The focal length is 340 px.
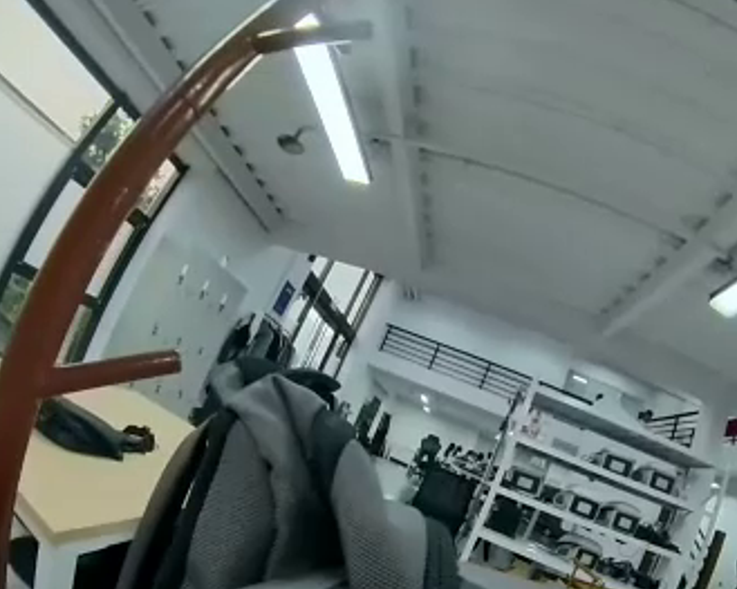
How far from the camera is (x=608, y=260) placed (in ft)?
6.968

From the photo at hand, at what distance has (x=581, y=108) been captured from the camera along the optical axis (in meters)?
1.429

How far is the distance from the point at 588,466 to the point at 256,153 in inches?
143.55

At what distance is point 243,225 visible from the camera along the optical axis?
3.500 meters

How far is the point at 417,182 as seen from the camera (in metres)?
2.379

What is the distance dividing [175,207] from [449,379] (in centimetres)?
382.3

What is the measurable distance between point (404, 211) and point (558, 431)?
207.4 centimetres

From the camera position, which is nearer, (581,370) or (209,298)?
(209,298)

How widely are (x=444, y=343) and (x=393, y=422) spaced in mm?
1458

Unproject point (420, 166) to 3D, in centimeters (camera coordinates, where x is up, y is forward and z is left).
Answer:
(86.3, 230.1, -33.1)

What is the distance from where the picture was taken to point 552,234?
2238 mm

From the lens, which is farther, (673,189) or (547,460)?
(547,460)

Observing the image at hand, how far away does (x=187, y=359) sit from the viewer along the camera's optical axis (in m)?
2.668

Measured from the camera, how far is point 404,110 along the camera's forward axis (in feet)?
5.976

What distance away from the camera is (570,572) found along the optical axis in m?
1.439

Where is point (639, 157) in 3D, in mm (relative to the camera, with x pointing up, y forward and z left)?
(770, 1429, -1300)

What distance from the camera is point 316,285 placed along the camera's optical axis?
4.498 metres

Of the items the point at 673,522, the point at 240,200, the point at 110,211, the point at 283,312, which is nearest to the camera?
the point at 110,211

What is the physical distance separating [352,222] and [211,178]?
134.9 cm

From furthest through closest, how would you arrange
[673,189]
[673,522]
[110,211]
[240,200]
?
[240,200] → [673,522] → [673,189] → [110,211]

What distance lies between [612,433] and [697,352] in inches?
47.20

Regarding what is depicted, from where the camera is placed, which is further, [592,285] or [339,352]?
[339,352]

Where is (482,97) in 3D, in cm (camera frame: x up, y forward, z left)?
(104.2, 167.8, -55.6)
